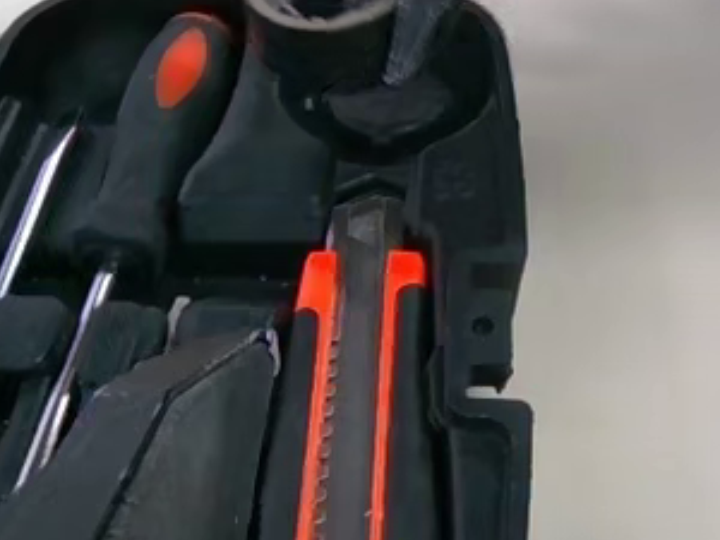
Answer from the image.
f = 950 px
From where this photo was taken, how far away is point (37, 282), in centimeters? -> Approximately 23.7 centimeters.
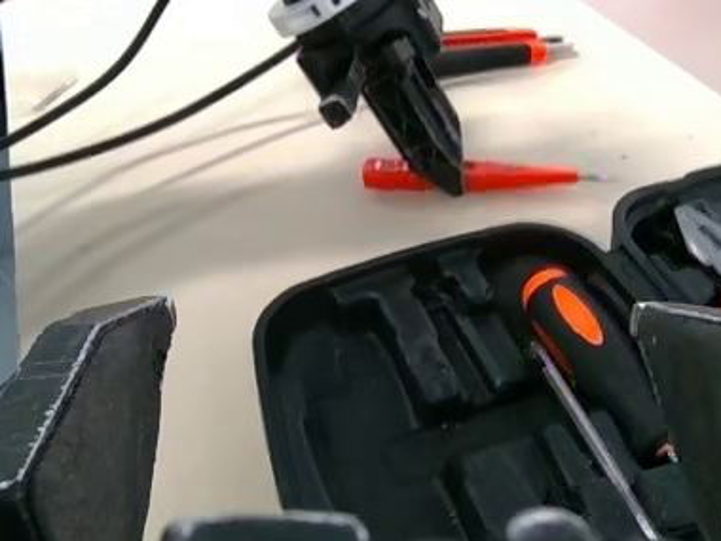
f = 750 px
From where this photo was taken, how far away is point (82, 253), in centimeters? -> Approximately 35.9 centimeters.
